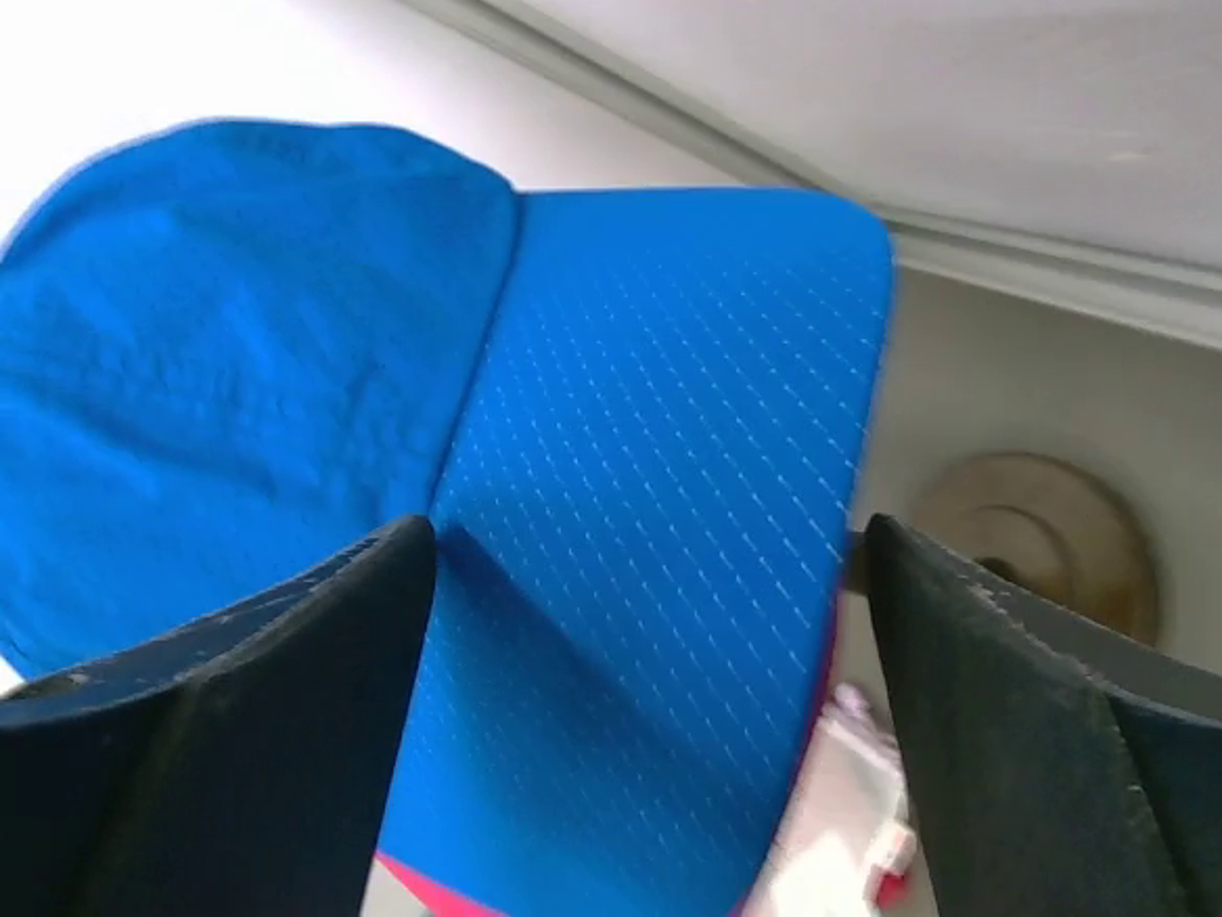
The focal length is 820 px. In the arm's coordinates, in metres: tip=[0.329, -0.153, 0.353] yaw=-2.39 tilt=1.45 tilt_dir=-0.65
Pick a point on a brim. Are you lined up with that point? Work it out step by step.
Brim: at (649, 476)
Where the gripper would land, going straight down: (649, 532)
Error right in the picture ≈ 0.011 m
Error up in the picture ≈ 0.005 m
Picture right, in the arm's axes = (cos(yaw), sin(yaw)) = (cos(-2.39), sin(-2.39)) = (-0.731, -0.683)
Picture up, in the arm's axes = (-sin(yaw), cos(yaw)) = (0.683, -0.731)
Move = error right · picture right + error up · picture up = 0.011 · (-0.731, -0.683) + 0.005 · (0.683, -0.731) = (-0.005, -0.011) m
Goal = tip + move = (0.329, -0.153) + (-0.005, -0.011) = (0.324, -0.164) m
Length of the move = √((-0.005)² + (-0.011)²) = 0.012 m
Lined up (within 0.02 m)? 0.012 < 0.02, so yes
